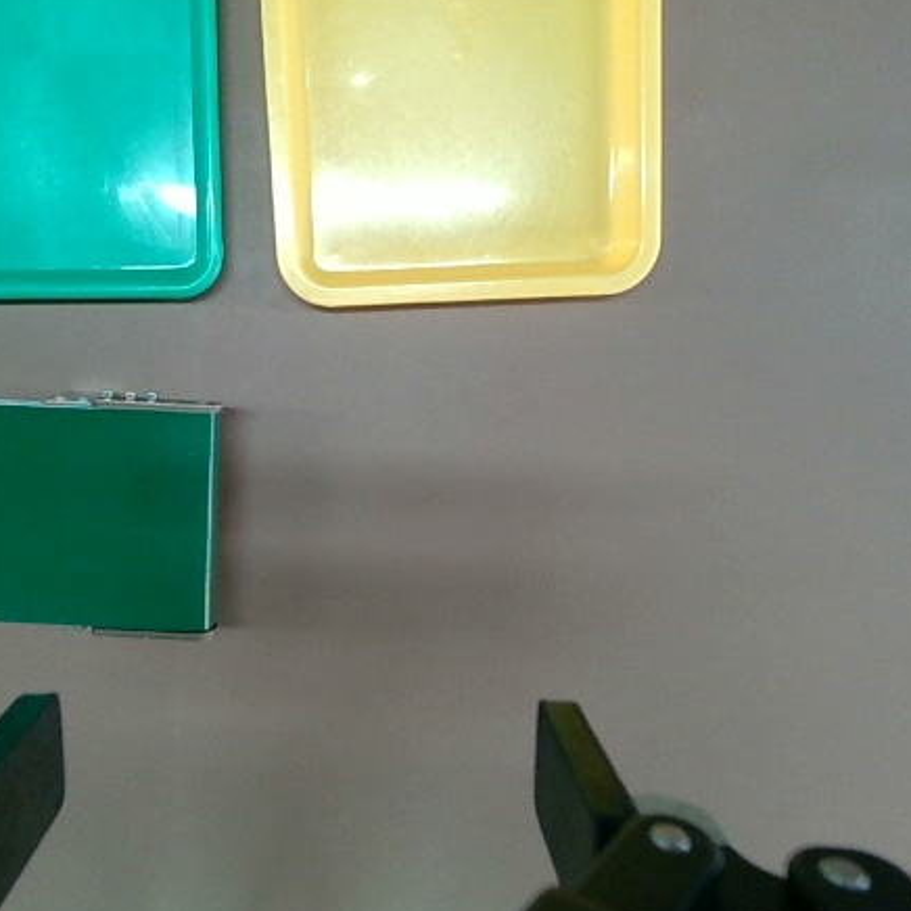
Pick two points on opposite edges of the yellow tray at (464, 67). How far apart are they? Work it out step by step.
Real size ≈ 26.5 cm
Edge pixels: (270, 113), (659, 113)
Size in the image = 659 − 270 = 389 px
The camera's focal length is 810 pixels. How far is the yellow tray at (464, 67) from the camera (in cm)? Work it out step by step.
Depth = focal length × real size / size in the image = 810 × 26.5 / 389 = 55.2 cm
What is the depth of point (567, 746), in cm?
12.8
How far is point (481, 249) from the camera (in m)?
0.58
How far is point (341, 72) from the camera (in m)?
0.56
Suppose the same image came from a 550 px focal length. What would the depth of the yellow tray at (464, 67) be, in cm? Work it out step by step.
Depth = focal length × real size / size in the image = 550 × 26.5 / 389 = 37.5 cm
